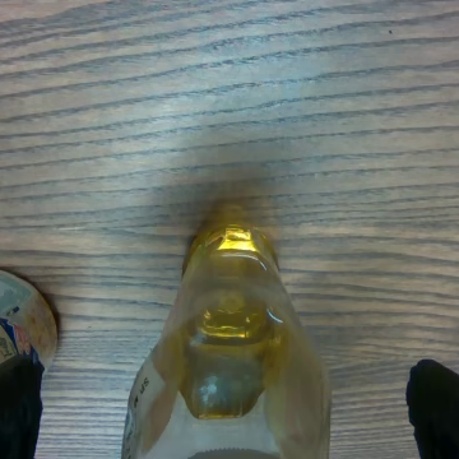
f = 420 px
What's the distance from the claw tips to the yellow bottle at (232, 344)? roughly 0.017 metres
